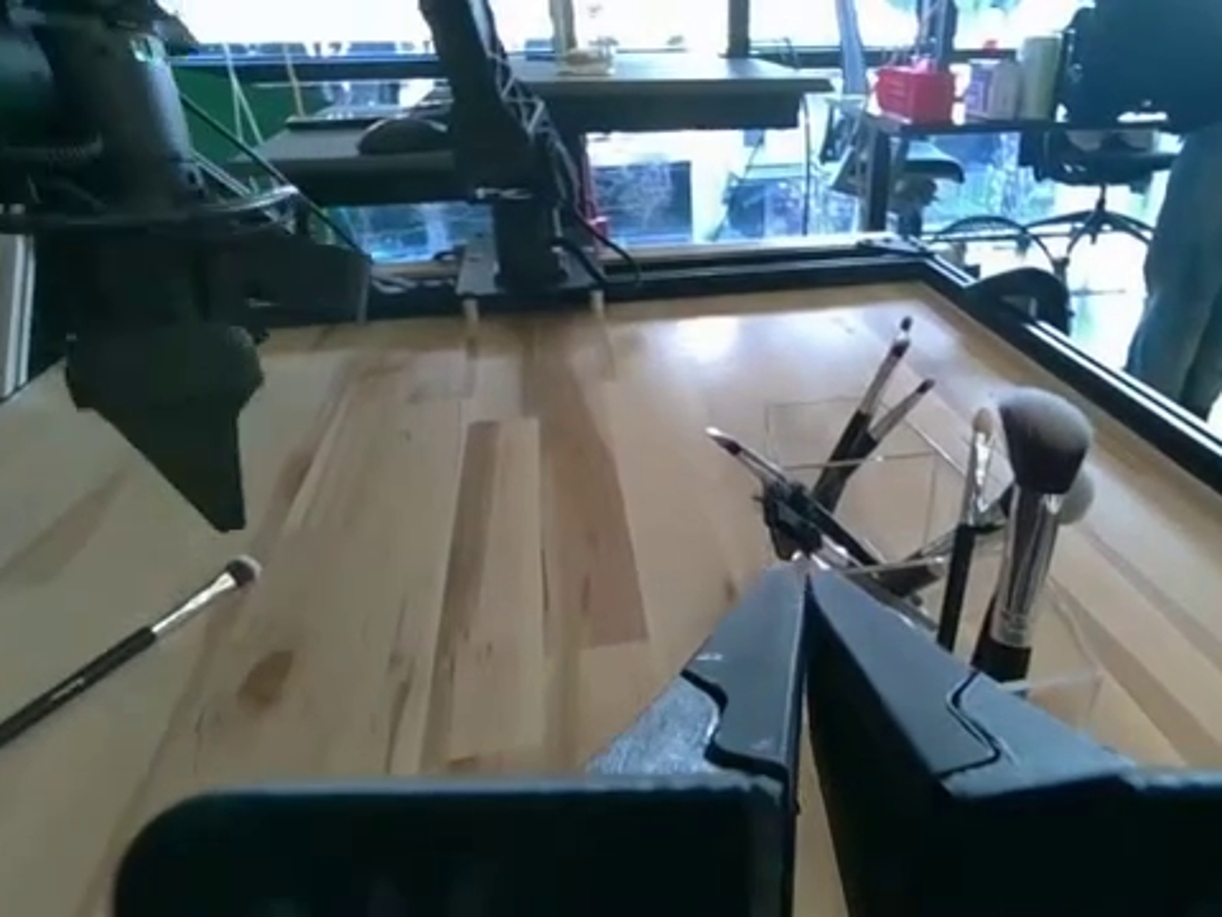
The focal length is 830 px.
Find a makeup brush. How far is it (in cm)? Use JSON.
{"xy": [1042, 424], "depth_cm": 22.2}
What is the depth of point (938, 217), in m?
3.493
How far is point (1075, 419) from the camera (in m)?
0.224
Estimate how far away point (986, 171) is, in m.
3.463
